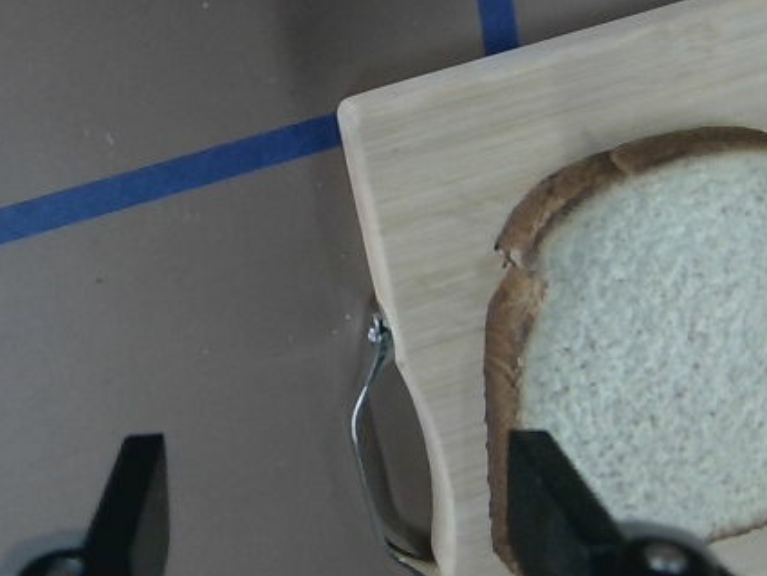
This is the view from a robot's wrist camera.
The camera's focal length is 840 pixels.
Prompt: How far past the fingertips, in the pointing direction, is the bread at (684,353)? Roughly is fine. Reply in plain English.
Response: Roughly 8 centimeters.

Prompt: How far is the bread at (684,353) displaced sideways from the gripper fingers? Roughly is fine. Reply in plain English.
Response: It's 11 centimeters right.

